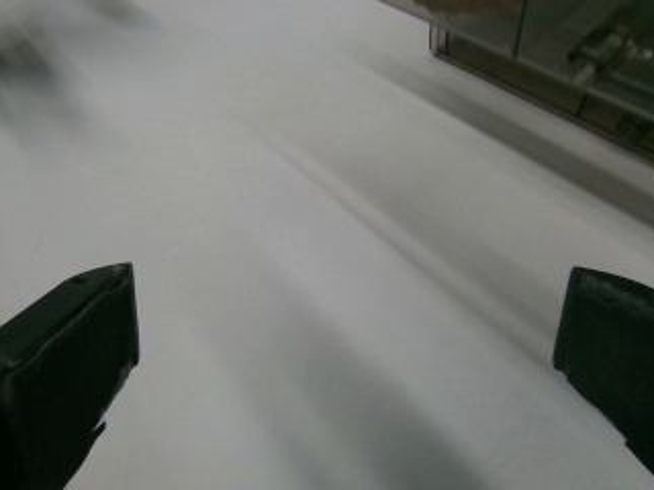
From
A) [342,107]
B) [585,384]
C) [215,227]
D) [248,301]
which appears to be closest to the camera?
[585,384]

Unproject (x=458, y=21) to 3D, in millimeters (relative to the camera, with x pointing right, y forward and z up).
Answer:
(40, 136, 68)

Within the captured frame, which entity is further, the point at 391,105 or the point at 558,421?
the point at 391,105

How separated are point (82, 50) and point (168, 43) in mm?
73

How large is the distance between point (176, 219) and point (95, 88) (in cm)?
13.8

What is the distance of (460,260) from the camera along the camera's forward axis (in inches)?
6.96

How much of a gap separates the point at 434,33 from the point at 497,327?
0.509 ft

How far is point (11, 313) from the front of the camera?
201 mm

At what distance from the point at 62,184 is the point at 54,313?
210 mm

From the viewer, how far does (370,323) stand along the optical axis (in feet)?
0.557

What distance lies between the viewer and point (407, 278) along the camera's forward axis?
17.7 cm

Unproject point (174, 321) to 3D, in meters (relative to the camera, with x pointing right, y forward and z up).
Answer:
(-0.065, 0.185, -0.033)

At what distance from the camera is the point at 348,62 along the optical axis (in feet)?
0.813

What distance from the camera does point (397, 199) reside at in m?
0.196

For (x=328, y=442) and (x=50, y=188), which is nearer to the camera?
(x=328, y=442)

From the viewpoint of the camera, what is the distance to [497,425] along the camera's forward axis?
0.146 meters

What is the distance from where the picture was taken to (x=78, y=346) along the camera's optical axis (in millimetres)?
66
